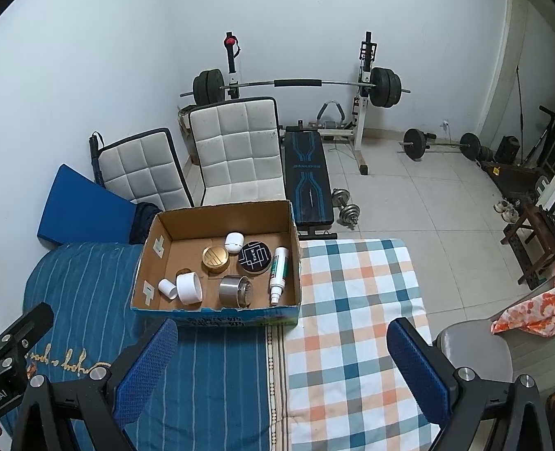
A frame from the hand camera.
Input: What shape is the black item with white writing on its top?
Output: It is round, like a disc.
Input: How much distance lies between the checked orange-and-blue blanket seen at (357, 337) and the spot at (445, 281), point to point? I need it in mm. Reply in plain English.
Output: Measured point to point, the checked orange-and-blue blanket seen at (357, 337) and the spot at (445, 281) are 1166 millimeters apart.
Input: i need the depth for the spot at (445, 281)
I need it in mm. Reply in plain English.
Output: The scene depth at the spot at (445, 281) is 1252 millimeters.
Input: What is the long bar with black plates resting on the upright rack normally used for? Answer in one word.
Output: Weightlifting
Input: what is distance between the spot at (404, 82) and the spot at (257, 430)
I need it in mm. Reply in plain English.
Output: The direct distance between the spot at (404, 82) and the spot at (257, 430) works out to 2472 millimeters.
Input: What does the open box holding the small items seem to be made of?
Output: Brown cardboard
